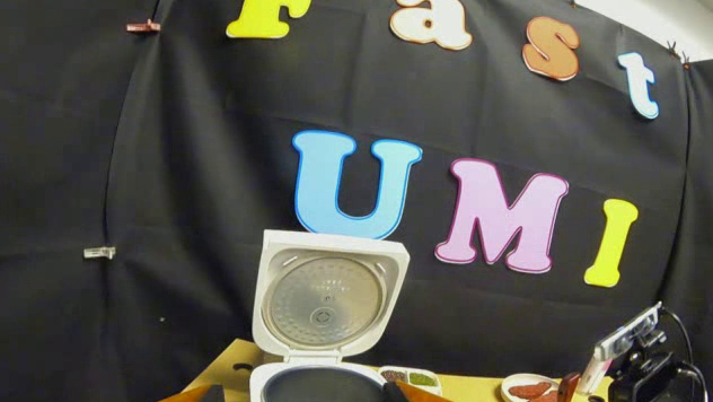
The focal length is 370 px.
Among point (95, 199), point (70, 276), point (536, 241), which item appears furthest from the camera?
point (536, 241)

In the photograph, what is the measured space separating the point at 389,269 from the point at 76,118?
31.69 inches

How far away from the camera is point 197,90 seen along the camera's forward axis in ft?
2.844

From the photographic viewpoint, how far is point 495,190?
0.902 metres

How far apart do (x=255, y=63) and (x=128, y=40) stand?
1.274ft

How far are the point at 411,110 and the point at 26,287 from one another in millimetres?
1066

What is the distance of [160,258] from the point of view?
34.48 inches

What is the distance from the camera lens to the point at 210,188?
2.916 ft

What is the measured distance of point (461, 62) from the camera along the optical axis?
90.9cm

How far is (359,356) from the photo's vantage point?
2.974ft

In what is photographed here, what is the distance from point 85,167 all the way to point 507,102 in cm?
112.7

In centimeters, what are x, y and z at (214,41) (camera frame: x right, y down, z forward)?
(-37.7, -52.1, 87.0)

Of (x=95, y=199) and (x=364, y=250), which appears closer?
(x=364, y=250)

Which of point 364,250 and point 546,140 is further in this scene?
point 546,140

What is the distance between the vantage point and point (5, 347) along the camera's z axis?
0.430 meters

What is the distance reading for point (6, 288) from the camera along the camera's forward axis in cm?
46.5

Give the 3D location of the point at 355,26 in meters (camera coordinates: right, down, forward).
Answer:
(0.016, -0.543, 0.887)

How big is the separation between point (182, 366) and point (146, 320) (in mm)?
216

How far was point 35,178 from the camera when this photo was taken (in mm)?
552

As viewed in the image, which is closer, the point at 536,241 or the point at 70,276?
the point at 70,276

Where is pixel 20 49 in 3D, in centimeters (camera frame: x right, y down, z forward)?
(-65.0, -37.8, 42.2)

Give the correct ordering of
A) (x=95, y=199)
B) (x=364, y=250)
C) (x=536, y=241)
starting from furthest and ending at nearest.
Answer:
(x=536, y=241) > (x=95, y=199) > (x=364, y=250)

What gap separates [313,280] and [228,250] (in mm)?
466
